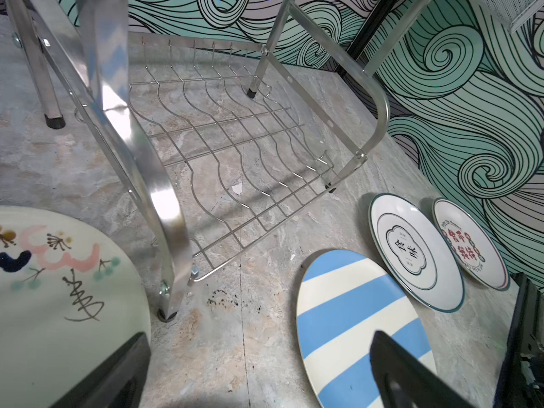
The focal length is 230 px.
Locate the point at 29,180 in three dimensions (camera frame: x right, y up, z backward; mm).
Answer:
(-224, 20, -199)

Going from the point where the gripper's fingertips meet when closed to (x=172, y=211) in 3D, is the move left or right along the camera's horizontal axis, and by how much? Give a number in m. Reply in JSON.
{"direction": "left", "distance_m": 0.038}

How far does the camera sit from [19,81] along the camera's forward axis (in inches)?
9.61

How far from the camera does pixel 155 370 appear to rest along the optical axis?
0.567ft

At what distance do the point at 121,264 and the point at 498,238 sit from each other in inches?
32.66

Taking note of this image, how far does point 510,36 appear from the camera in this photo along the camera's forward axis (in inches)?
21.16

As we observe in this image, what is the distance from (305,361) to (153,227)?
20.4cm

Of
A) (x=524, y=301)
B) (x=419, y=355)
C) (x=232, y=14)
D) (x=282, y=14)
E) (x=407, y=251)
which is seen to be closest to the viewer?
(x=419, y=355)

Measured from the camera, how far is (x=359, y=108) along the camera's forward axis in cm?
68.3

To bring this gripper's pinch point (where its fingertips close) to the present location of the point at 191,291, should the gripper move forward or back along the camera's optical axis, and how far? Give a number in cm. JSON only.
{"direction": "forward", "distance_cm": 12.3}

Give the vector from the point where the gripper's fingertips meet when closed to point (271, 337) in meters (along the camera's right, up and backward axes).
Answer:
(0.004, -0.074, -0.137)

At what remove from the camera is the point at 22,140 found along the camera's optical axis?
0.702 ft

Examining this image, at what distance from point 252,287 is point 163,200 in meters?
0.18

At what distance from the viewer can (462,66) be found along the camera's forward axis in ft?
1.97

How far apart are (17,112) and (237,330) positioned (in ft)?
1.01

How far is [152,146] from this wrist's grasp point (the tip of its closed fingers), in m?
0.09

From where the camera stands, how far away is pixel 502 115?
570mm

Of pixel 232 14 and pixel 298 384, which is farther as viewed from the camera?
pixel 232 14

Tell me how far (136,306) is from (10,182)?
15.7cm

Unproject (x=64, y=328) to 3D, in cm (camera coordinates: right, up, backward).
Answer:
(-15.0, -8.4, -15.5)

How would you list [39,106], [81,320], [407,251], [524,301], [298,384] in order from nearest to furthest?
[81,320] < [298,384] < [39,106] < [407,251] < [524,301]

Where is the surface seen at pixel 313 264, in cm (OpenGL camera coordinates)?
(5.1, -7.1, -29.0)

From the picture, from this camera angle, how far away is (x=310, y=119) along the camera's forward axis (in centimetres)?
50.9

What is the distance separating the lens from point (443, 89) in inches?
25.05

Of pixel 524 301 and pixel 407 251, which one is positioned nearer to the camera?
pixel 407 251

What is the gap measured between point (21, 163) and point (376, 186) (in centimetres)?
53.6

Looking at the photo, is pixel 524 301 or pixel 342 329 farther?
pixel 524 301
